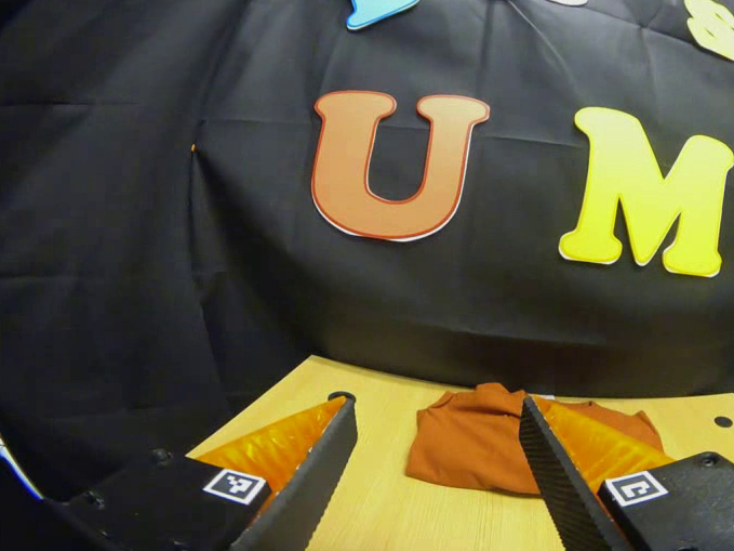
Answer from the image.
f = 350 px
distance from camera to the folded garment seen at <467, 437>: 50.5 centimeters
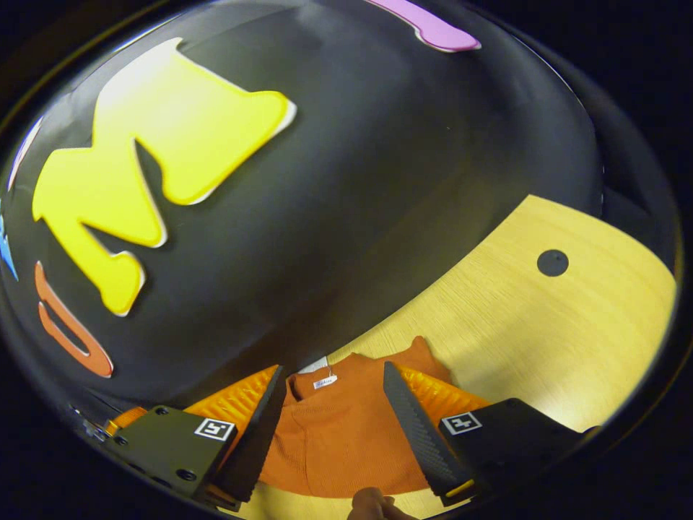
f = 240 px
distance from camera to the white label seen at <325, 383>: 39.0 centimeters
